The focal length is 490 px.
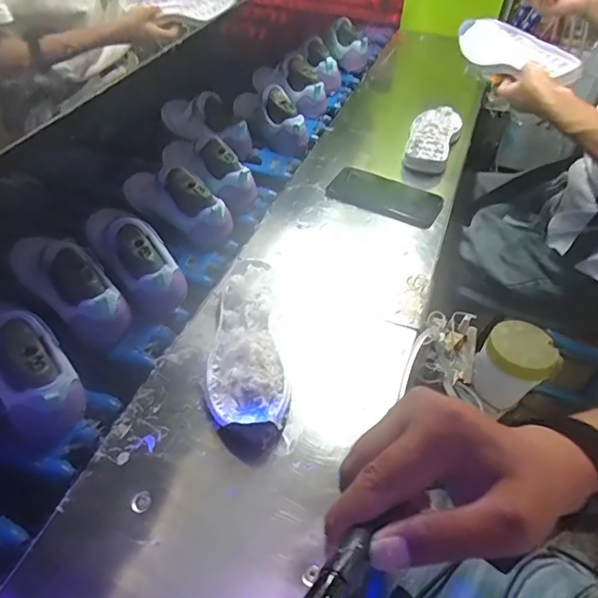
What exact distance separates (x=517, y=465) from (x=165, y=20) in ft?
3.083

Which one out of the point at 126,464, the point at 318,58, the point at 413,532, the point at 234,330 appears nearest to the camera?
the point at 413,532

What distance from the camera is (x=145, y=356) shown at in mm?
556

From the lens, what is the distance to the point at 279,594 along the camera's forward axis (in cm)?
36.5

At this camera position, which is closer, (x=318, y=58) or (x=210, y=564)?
(x=210, y=564)

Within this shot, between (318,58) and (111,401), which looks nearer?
(111,401)

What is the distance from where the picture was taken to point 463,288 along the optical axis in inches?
33.70

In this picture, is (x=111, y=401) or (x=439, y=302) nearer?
(x=111, y=401)

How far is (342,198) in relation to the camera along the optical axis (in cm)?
70.6

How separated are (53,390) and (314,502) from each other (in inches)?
9.87

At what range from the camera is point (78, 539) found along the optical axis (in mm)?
386

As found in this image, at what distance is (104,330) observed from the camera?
55.0 centimetres

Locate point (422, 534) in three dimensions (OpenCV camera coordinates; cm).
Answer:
(5.4, 10.4, 21.6)

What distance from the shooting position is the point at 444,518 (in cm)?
21.7

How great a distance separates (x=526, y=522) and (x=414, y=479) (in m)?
0.050

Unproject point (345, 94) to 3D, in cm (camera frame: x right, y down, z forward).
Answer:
(9.7, -43.0, 102.7)

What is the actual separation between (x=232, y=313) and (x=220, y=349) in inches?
1.69

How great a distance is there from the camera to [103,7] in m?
0.866

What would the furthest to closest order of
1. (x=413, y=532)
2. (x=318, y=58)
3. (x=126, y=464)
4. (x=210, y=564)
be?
(x=318, y=58)
(x=126, y=464)
(x=210, y=564)
(x=413, y=532)

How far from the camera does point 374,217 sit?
26.78 inches

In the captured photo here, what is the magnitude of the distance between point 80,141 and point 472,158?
3.002 ft

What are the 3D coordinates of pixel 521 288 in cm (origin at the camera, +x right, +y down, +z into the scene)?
(36.7, -1.7, 80.5)

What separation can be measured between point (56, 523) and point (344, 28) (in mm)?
1062
